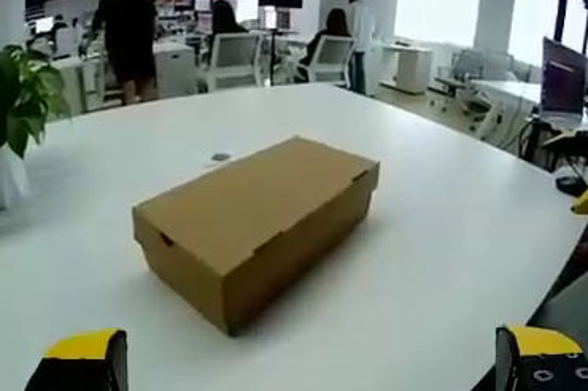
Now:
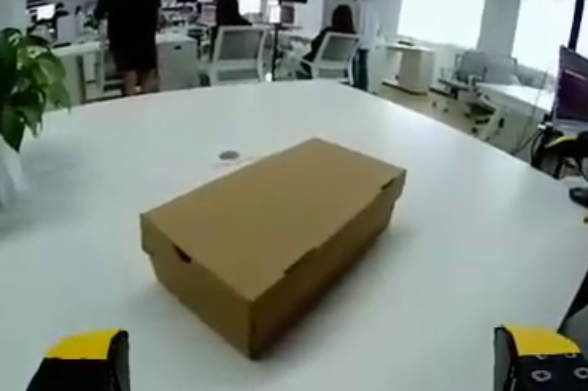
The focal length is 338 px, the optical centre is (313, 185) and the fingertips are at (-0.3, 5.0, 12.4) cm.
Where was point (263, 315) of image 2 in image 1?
[235, 291]
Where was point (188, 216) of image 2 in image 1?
[174, 207]
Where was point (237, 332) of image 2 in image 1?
[215, 310]
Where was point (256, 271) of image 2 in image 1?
[229, 252]
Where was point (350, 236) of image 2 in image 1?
[323, 223]
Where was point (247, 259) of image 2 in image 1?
[222, 242]
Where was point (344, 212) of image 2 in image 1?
[314, 200]
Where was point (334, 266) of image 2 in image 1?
[309, 250]
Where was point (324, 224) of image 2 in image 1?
[295, 211]
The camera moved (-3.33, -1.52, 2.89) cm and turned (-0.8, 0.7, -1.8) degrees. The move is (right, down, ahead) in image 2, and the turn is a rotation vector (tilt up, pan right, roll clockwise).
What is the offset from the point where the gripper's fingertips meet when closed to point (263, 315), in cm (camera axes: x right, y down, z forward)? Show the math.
In image 1: (235, 291)
Lens distortion: small
Corrected for the turn = (235, 291) rotated by (0.8, -0.7, 1.8) degrees = (228, 284)
Parallax in x = 228 − 263 = -35 px
Pixels from centre = 228 − 313 = -85 px
Depth = (focal length × move right − pixels from centre × move ahead) ÷ parallax = (338 × (-3.33) − (-85) × 2.89) ÷ (-35) = (-1125.54 − (-245.65)) ÷ (-35) = -879.89 ÷ (-35) = 25.1 cm
Right of the camera ≈ -4.0 cm
Down from the camera ≈ 10.2 cm
Offset = (right, down, depth) − fingertips = (-4.0, 10.2, 25.1) − (-0.3, 5.0, 12.4) = (-3.7, 5.2, 12.7) cm
Is that point where the fingertips would close? no
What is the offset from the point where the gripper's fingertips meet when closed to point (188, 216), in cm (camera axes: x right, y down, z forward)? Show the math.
In image 1: (174, 207)
Lens distortion: too large to triangulate
Depth ≈ 30.6 cm
Right of the camera ≈ -12.0 cm
Down from the camera ≈ 3.0 cm
Offset = (right, down, depth) − fingertips = (-12.0, 3.0, 30.6) − (-0.3, 5.0, 12.4) = (-11.7, -2.0, 18.2) cm
Is that point where the fingertips would close? no
